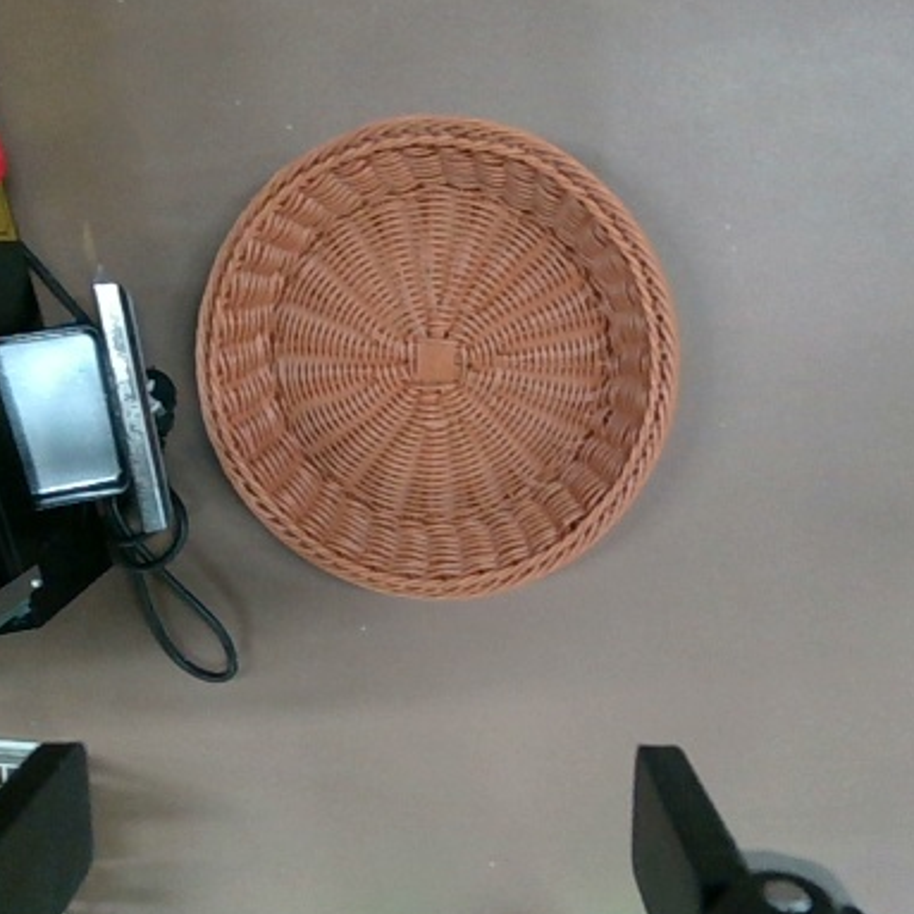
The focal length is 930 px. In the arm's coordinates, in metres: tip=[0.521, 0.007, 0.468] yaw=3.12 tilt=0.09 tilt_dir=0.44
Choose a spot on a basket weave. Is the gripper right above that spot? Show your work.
Basket weave: pixel (440, 323)
Going straight down, the gripper lands at: (471, 400)
Offset right in the picture ≈ -0.020 m
Offset up in the picture ≈ 0.050 m
Picture right, in the arm's axes = (cos(yaw), sin(yaw)) = (cos(3.12), sin(3.12)) = (-1.000, 0.022)
Picture up, in the arm's axes = (-sin(yaw), cos(yaw)) = (-0.022, -1.000)
Move = offset right * picture right + offset up * picture up = -0.020 * (-1.000, 0.022) + 0.050 * (-0.022, -1.000) = (0.019, -0.050) m
New position = tip + move = (0.521, 0.007) + (0.019, -0.050) = (0.540, -0.043) m
Distance to move = sqrt(0.019^2 + (-0.050)^2) = 0.053 m
Lined up (within 0.02 m)? 0.053 >= 0.02, so no
